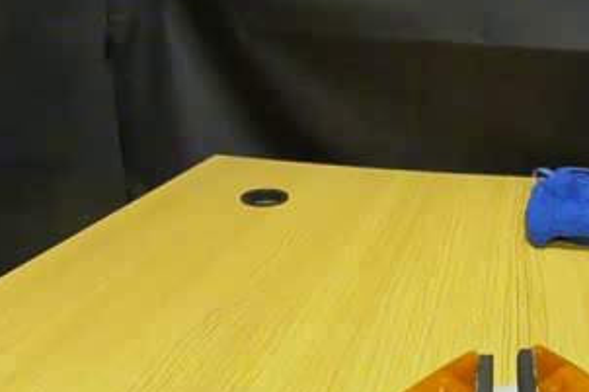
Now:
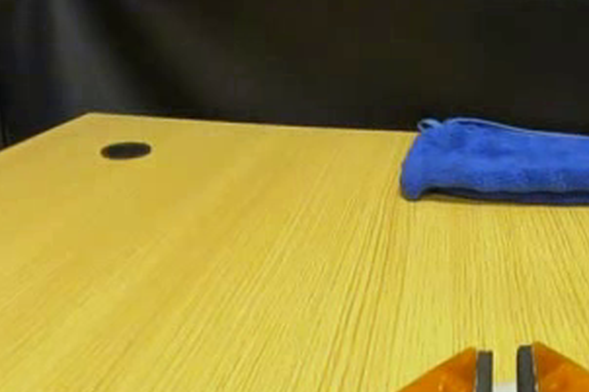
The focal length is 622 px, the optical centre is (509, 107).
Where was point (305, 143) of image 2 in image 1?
[430, 188]
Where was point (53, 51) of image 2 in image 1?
[175, 97]
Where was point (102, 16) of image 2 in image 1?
[222, 62]
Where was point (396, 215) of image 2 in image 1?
[528, 261]
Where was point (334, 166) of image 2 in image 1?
[463, 214]
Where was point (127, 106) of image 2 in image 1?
[254, 150]
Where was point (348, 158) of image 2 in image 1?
[474, 206]
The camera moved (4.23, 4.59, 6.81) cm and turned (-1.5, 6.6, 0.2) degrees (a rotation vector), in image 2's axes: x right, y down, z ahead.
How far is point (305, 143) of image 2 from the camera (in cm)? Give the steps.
Match in image 1: (430, 188)
Lens distortion: too large to triangulate
Depth by eye ≈ 63.6 cm
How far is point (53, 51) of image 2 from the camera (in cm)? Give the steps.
Match in image 1: (175, 97)
Lens distortion: too large to triangulate
Depth by eye ≈ 69.5 cm
